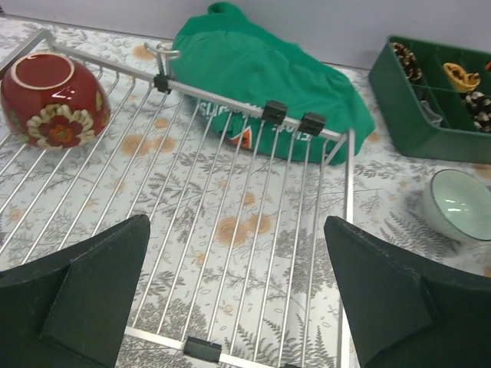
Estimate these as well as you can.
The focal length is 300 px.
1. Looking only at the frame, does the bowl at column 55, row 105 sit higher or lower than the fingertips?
The bowl at column 55, row 105 is higher in the frame.
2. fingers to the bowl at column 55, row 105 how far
The gap is 26.9 centimeters.
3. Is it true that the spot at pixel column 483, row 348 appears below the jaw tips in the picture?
Yes.
